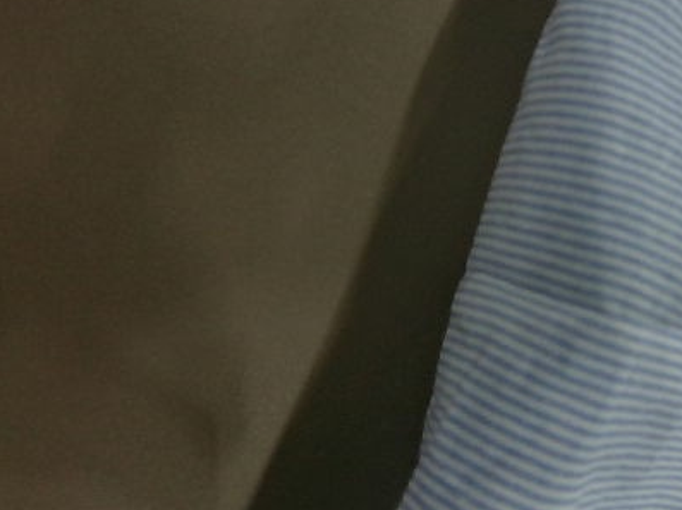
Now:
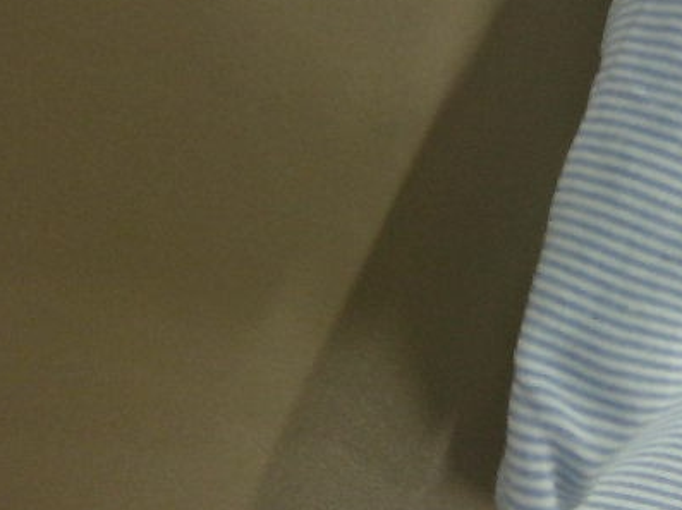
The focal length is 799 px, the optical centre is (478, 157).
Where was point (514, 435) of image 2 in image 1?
out of view
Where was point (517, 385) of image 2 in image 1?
out of view
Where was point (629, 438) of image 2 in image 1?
out of view
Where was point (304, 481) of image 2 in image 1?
out of view
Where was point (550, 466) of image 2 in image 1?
out of view
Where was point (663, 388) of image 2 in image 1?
out of view
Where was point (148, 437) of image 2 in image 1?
out of view
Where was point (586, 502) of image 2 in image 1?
out of view
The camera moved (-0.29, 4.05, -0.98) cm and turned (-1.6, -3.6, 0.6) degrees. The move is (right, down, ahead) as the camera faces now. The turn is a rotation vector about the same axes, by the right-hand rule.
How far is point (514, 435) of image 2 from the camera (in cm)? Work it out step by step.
Same point in image 1: out of view, so can't triangulate
Estimated depth ≈ 15.5 cm
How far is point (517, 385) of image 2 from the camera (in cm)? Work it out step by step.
Same point in image 1: out of view, so can't triangulate
Estimated depth ≈ 15.8 cm
